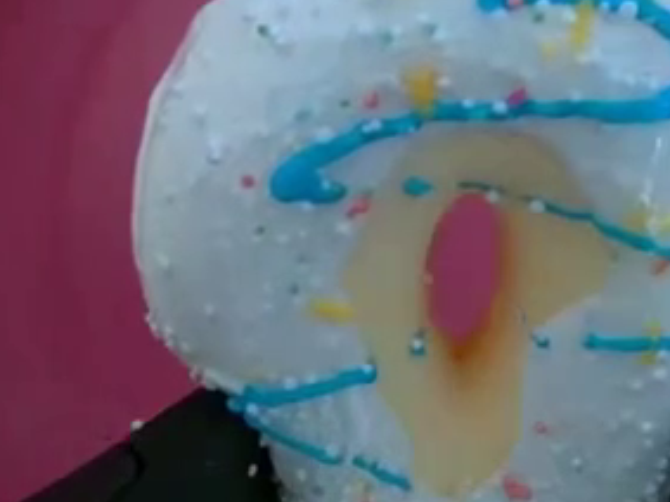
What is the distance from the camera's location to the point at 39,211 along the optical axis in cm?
13.2

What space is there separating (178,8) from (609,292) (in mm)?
92

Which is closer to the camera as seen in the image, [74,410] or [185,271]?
[185,271]

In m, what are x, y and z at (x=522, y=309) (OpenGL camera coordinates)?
(0.020, -0.006, -0.082)

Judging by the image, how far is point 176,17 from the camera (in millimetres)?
133

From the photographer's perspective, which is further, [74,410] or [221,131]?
[74,410]

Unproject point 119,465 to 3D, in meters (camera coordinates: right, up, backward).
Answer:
(-0.020, -0.020, -0.072)

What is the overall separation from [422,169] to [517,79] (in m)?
0.013

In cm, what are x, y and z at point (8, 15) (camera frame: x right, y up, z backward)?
(-5.3, 3.8, -12.6)

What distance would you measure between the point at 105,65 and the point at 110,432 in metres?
0.063

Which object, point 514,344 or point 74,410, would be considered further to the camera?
point 74,410

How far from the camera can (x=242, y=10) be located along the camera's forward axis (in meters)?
0.074

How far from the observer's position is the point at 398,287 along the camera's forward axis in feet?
0.267

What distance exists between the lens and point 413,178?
0.077 metres

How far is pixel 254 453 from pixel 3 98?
79 millimetres

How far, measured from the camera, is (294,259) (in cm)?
7.7

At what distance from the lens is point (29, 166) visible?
131 mm

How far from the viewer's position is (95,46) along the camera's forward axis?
0.132 meters

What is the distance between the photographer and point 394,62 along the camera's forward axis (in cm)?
7.0

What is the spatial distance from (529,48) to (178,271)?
0.040 meters
